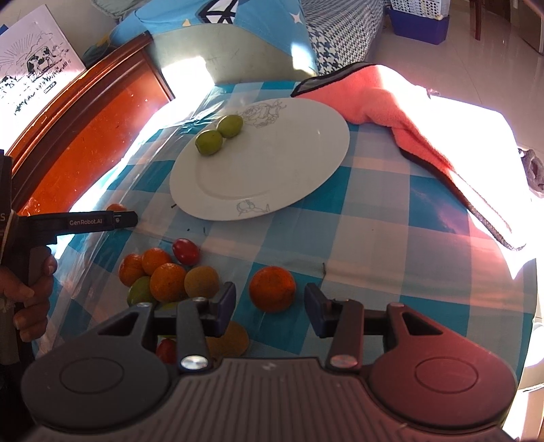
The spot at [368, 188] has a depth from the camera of 20.9 cm.
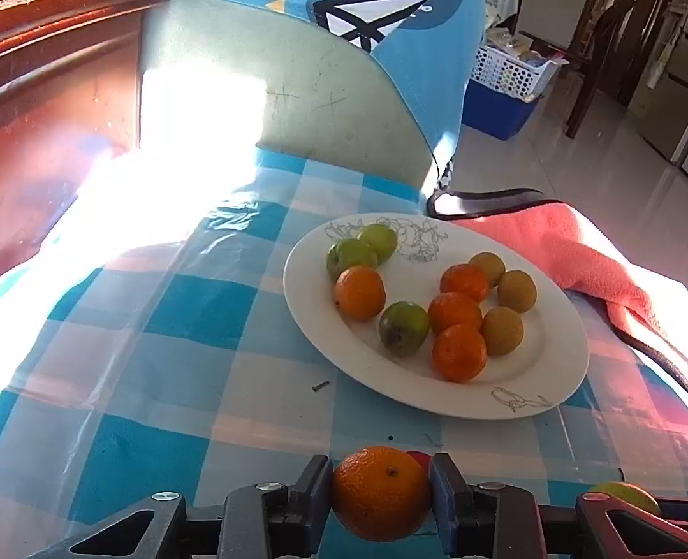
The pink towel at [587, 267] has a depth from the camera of 35.1 cm.
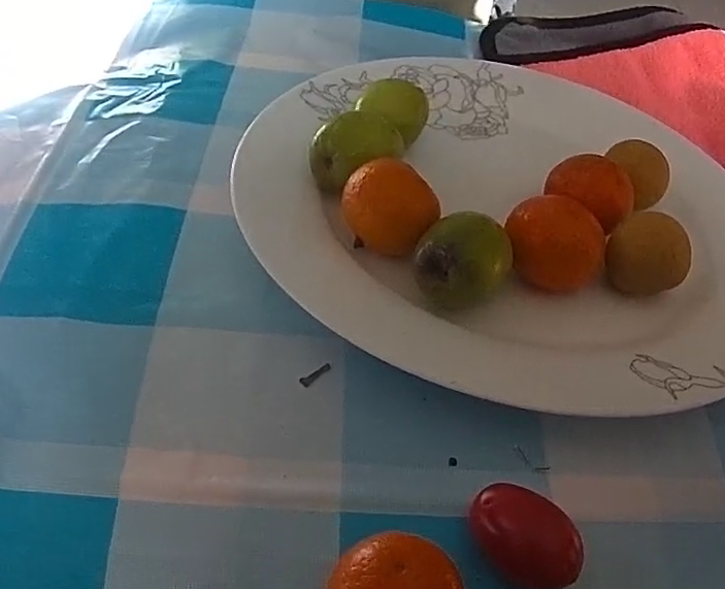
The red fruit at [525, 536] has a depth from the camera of 17.0 cm.
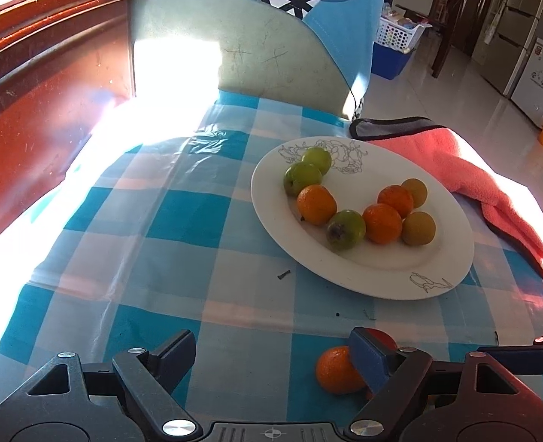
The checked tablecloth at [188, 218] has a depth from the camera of 24.5 cm.
